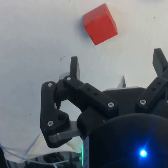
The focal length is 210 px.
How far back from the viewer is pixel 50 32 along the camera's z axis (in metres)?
0.459

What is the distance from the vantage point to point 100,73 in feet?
1.709

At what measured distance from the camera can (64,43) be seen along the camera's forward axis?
0.475 m

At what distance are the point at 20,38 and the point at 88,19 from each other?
0.164 meters

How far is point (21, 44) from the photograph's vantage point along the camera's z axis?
18.83 inches

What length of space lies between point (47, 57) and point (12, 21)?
0.344 feet

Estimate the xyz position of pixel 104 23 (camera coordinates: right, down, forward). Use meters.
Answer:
(0.038, -0.109, 0.387)

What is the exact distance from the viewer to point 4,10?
0.433 metres

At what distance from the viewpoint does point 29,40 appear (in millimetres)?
472

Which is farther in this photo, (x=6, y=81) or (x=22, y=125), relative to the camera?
(x=22, y=125)

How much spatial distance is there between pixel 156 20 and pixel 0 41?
0.335 meters

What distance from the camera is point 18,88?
0.557 meters

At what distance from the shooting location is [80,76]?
52.9cm

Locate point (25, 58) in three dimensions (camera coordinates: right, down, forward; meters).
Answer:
(-0.135, -0.060, 0.500)

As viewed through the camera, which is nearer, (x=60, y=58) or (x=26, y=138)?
(x=60, y=58)

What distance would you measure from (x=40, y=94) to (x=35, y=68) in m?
0.087

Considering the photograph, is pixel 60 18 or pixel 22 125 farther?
pixel 22 125
